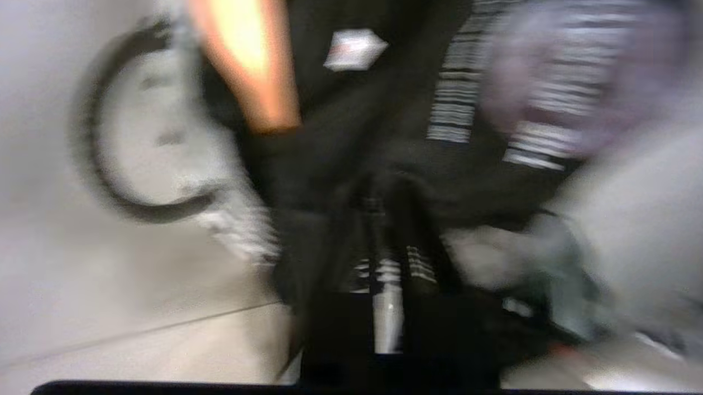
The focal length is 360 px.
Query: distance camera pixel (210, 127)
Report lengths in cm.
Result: approximately 27.2 centimetres
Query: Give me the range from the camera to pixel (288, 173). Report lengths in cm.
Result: approximately 27.1 centimetres
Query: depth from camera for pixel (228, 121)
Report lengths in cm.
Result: approximately 27.0 centimetres
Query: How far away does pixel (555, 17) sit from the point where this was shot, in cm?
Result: approximately 27.7 centimetres
